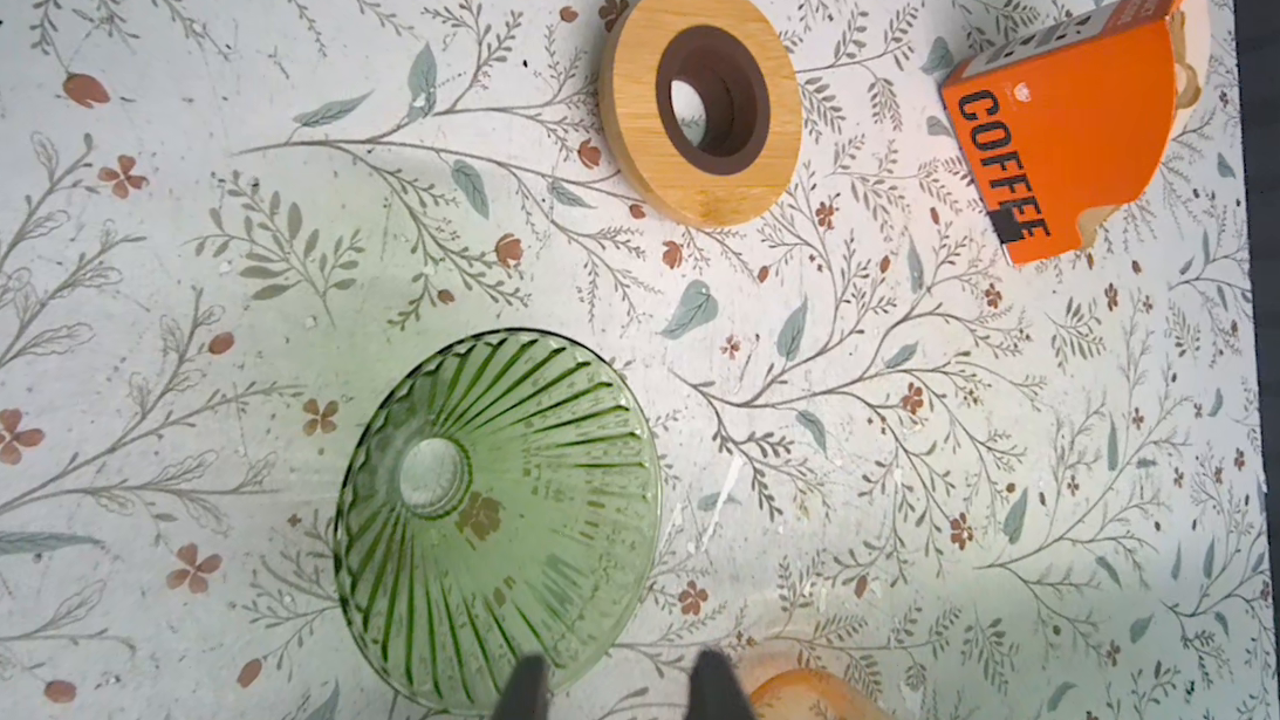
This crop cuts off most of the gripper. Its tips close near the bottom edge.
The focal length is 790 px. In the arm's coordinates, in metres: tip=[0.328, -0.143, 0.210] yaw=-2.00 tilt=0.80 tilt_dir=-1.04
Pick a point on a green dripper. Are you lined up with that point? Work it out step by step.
Green dripper: at (498, 522)
Where the gripper would land if lowered vertically: (355, 537)
Offset right in the image ≈ 0.061 m
Offset up in the image ≈ -0.008 m
Image right, in the arm's axes = (cos(yaw), sin(yaw)) = (cos(-2.00), sin(-2.00)) = (-0.416, -0.909)
Image up, in the arm's axes = (-sin(yaw), cos(yaw)) = (0.909, -0.416)
Move = offset right × image right + offset up × image up = 0.061 × (-0.416, -0.909) + (-0.008) × (0.909, -0.416) = (-0.033, -0.052) m
New position = tip + move = (0.328, -0.143) + (-0.033, -0.052) = (0.295, -0.195) m
Distance to move = √((-0.033)² + (-0.052)²) = 0.062 m
Lined up (within 0.02 m)? 0.062 ≥ 0.02, so no
